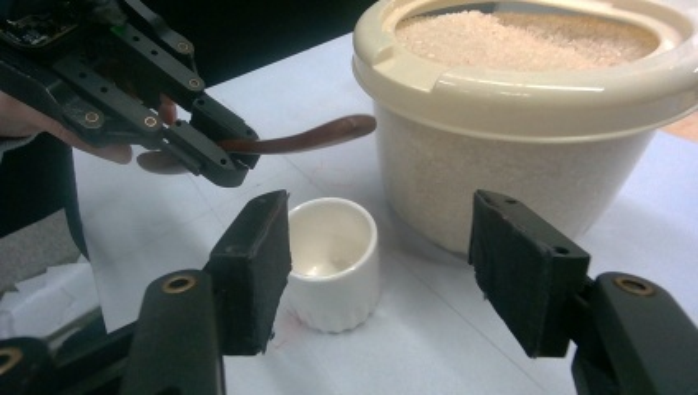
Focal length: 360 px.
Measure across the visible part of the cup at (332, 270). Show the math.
True size ≈ 8.6 cm
Edge pixels: (332, 198), (332, 331)
Size in the image = 331 − 198 = 133 px
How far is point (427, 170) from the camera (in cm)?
21.5
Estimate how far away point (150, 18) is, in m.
0.181
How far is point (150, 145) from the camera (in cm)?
16.7
